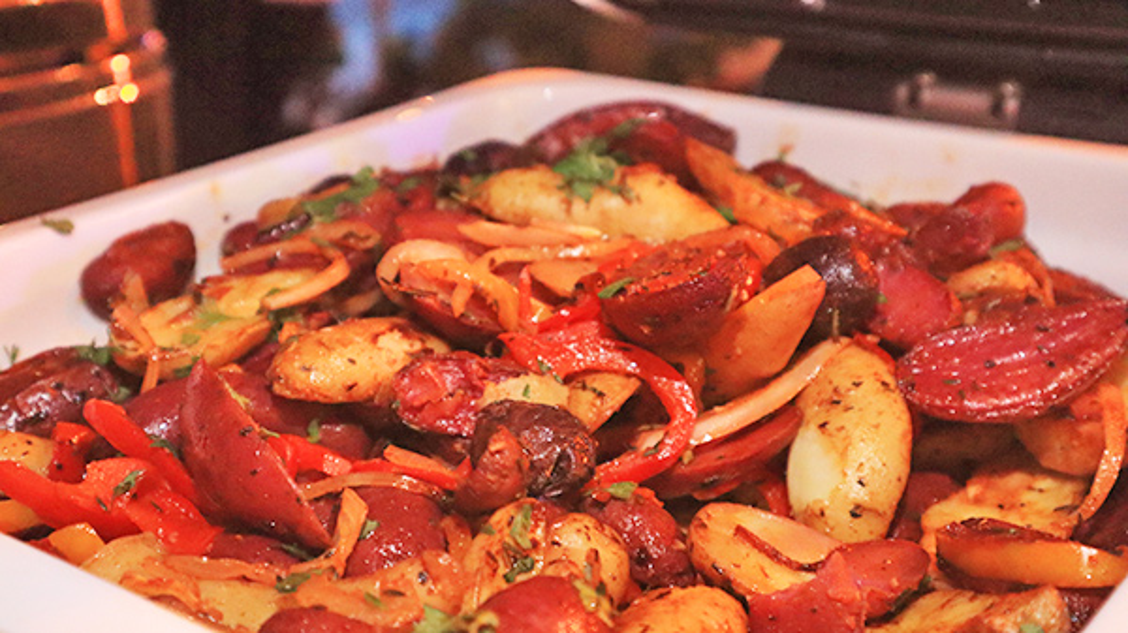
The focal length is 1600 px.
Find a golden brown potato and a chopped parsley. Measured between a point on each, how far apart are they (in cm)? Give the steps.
Golden brown potato: pixel (606, 205), depth ~ 38.7 cm
Chopped parsley: pixel (339, 198), depth ~ 41.1 cm
Difference in the image plane ~ 6.8 cm
Depth difference = 41.1 - 38.7 = 2.4 cm
Straight-line distance = sqrt(difference in the image plane**2 + depth difference**2) = sqrt(6.8**2 + 2.4**2) = 7.2 cm
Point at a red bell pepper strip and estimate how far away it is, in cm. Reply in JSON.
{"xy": [619, 361], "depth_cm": 34.2}
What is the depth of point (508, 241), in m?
0.38
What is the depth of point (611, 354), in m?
0.34
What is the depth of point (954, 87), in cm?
49.0
